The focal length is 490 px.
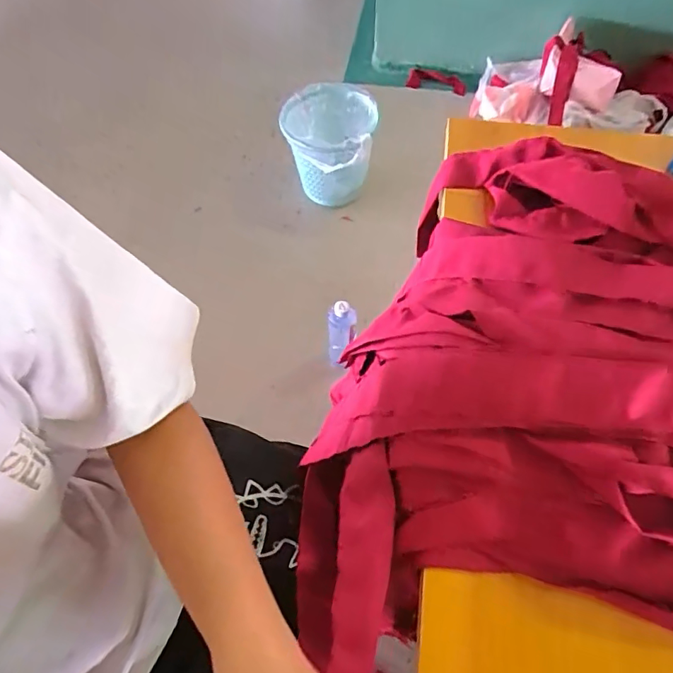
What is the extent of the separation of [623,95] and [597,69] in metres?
0.13

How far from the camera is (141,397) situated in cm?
32.4

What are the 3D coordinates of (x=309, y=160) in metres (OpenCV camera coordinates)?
(-0.070, -0.466, 1.281)

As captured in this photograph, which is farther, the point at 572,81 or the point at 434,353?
the point at 572,81

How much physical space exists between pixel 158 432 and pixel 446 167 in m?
0.41

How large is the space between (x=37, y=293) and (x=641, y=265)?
43.4cm

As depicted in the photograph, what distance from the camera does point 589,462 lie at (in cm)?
30.2

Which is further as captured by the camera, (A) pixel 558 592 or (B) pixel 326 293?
(B) pixel 326 293

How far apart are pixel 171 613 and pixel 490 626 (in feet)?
1.00

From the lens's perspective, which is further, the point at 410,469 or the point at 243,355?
the point at 243,355

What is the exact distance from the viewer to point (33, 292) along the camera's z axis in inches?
10.25

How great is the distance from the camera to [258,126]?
62.18 inches

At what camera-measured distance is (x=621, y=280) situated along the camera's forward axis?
1.276ft

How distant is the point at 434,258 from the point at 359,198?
3.440 ft

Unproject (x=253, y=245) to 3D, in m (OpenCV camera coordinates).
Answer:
(-0.246, -0.270, 1.443)

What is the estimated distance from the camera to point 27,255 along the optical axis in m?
0.26

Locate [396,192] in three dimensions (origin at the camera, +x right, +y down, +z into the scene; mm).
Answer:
(180, -434, 1461)

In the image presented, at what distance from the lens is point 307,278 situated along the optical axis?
54.72 inches

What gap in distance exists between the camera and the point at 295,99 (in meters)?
1.35

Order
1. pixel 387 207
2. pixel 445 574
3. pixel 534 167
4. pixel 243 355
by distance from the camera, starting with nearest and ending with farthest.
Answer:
pixel 445 574
pixel 534 167
pixel 243 355
pixel 387 207

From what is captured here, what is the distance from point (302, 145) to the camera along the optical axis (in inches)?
49.60

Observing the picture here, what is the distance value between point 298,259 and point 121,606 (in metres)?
1.09

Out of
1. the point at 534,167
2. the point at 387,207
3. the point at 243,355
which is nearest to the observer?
the point at 534,167
